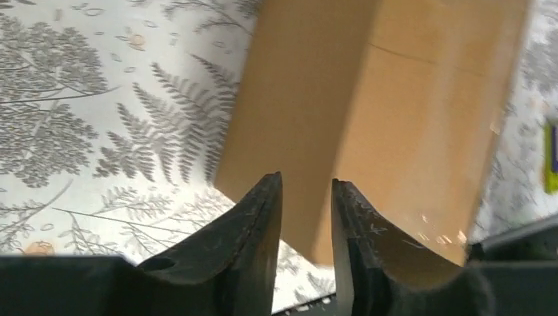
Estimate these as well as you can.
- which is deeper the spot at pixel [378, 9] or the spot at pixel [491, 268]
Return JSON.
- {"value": "spot at pixel [378, 9]"}
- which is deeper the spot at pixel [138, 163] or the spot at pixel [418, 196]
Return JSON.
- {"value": "spot at pixel [138, 163]"}
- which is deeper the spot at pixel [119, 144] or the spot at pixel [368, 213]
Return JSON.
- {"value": "spot at pixel [119, 144]"}
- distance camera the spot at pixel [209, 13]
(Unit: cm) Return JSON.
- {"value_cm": 32.2}
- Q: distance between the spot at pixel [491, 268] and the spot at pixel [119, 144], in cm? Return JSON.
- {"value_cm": 31.0}
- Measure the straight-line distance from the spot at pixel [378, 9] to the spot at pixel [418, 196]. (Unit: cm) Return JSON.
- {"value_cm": 10.1}
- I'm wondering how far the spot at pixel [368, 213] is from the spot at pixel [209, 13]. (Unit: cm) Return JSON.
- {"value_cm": 26.0}
